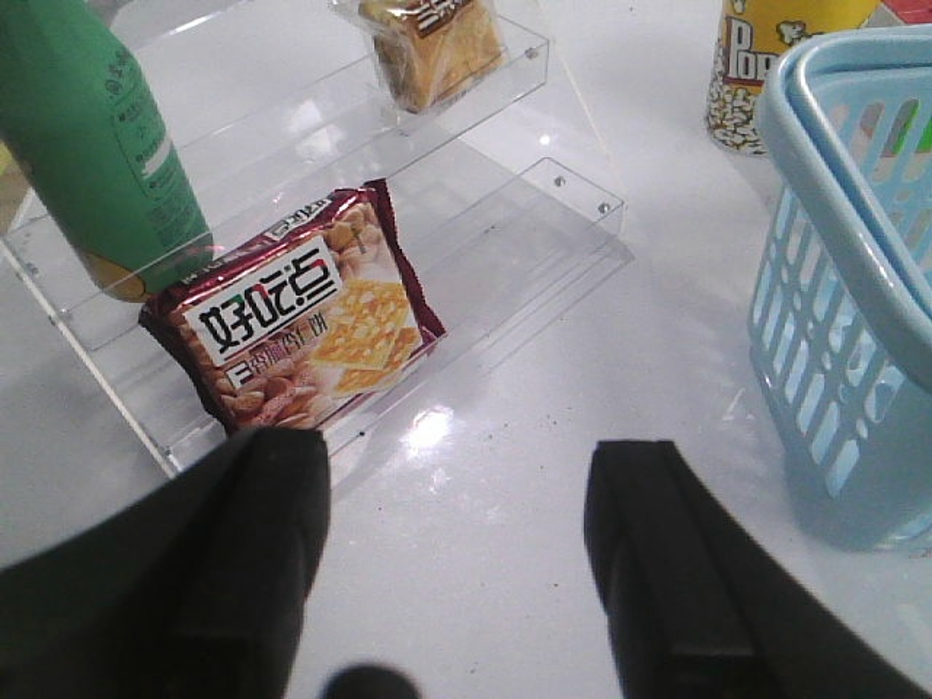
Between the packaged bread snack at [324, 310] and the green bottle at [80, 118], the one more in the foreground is the green bottle.
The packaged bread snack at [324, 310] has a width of 137 millimeters.
